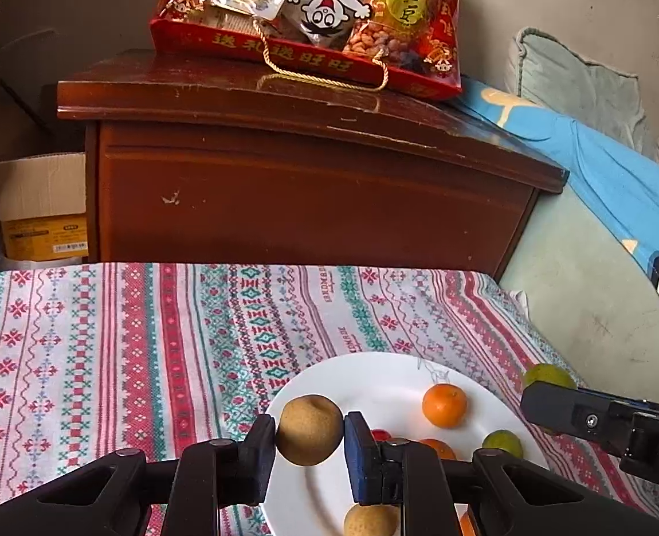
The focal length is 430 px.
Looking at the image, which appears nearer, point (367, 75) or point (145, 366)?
point (145, 366)

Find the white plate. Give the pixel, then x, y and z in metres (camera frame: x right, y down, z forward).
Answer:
[369,378], at (0.029, 0.078, 0.297)

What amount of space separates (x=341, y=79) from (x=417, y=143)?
0.233 m

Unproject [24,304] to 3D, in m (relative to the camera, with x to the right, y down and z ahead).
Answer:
(-0.234, 0.021, 0.269)

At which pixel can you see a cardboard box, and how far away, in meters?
[37, 206], 0.395 meters

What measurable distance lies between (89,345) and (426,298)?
30.6cm

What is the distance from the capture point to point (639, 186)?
0.331 meters

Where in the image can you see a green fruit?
[502, 443]

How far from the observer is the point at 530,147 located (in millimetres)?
472

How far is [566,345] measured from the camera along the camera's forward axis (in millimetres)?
407

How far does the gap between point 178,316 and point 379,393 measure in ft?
0.525

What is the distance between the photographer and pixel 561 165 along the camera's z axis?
16.86 inches

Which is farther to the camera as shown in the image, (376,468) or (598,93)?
(598,93)

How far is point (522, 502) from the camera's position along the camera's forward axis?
0.211ft

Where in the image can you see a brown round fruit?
(310,429)

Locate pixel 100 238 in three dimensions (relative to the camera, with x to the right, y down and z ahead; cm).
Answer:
(-19.8, -3.1, 33.6)

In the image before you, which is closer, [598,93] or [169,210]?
[169,210]

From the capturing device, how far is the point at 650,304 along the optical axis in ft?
1.031

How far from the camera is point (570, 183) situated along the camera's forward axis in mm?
421

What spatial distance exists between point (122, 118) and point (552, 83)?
635mm

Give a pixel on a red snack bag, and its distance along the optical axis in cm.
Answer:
(312, 6), 43.7 cm

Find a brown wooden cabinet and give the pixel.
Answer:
[300, 183]

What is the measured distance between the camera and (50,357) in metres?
0.245
